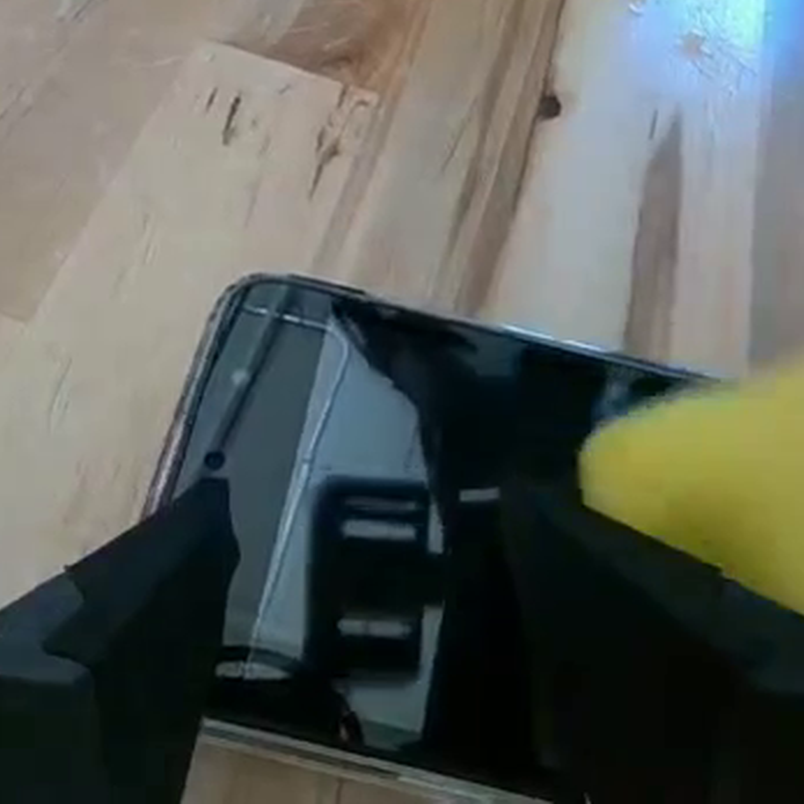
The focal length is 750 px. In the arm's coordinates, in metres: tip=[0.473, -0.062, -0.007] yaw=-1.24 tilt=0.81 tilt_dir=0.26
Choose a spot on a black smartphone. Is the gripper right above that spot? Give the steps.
Black smartphone: at (318, 422)
Spot straight below the gripper: (370, 527)
Offset right in the image ≈ -0.007 m
Offset up in the image ≈ 0.015 m
Image right, in the arm's axes = (cos(yaw), sin(yaw)) = (cos(-1.24), sin(-1.24)) = (0.325, -0.946)
Image up, in the arm's axes = (-sin(yaw), cos(yaw)) = (0.946, 0.325)
Move = offset right × image right + offset up × image up = -0.007 × (0.325, -0.946) + 0.015 × (0.946, 0.325) = (0.012, 0.011) m
Target = tip + move = (0.473, -0.062) + (0.012, 0.011) = (0.485, -0.051) m
Distance to move = √(0.012² + 0.011²) = 0.016 m
Lined up (within 0.02 m)? 0.016 < 0.02, so yes
